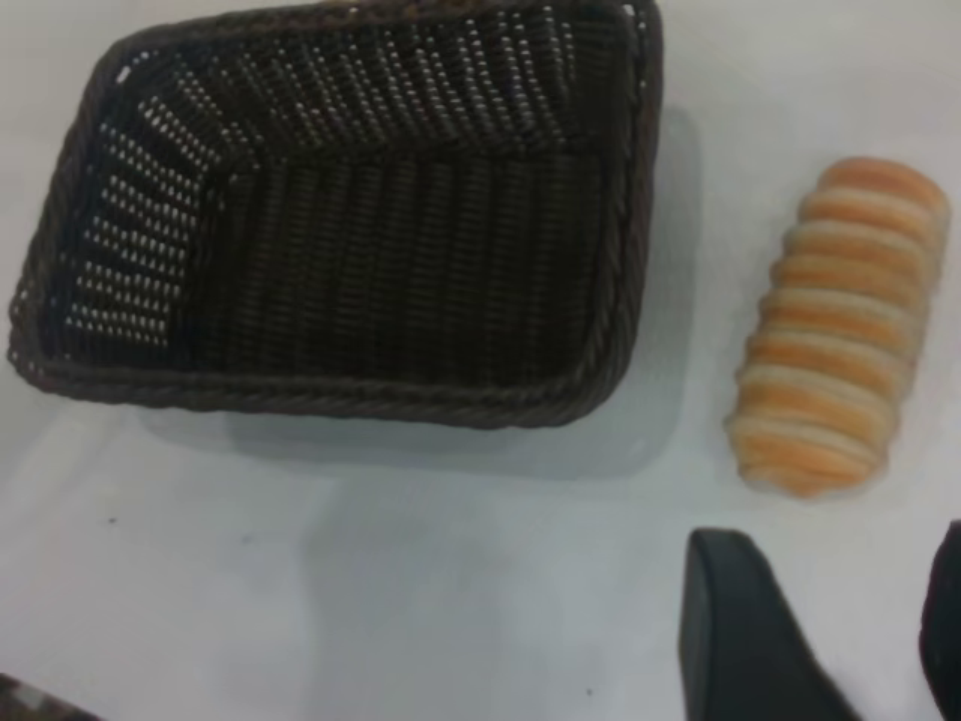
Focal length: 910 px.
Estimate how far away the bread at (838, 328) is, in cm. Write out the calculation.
Physical size ≈ 14.3 cm
Edge pixels: (792, 491), (887, 160)
Size in pixels = √((887 − 792)² + (491 − 160)²) = 344 px
Distance = focal length × physical size / size in pixels = 910 × 14.3 / 344 = 37.8 cm
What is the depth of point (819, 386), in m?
0.350
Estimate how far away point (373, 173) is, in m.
0.503
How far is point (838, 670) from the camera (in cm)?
35.3
